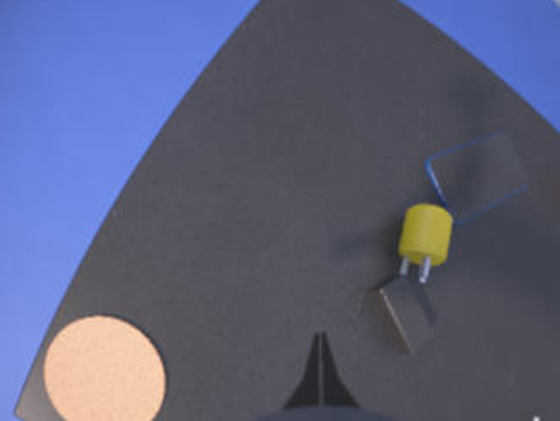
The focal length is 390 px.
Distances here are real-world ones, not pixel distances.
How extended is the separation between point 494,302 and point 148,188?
36.1 centimetres

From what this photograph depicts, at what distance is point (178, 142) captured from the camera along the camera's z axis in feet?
1.03

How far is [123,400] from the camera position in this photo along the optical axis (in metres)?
0.25

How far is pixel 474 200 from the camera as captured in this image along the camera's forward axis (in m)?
0.39

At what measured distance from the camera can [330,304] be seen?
1.040 ft

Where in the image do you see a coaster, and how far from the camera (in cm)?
(104, 378), 24.7 cm

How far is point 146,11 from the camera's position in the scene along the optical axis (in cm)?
102.1

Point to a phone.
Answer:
(476, 176)

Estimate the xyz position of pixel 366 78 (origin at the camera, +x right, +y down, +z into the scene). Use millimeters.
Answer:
(90, -141, 391)

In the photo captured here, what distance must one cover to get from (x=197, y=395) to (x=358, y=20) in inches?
16.46

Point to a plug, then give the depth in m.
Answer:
(423, 239), 0.314 m

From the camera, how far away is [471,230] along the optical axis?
0.38m

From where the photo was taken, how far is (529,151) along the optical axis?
1.487 feet

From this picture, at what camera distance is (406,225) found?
336 millimetres

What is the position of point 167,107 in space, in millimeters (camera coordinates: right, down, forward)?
(-294, -266, 968)
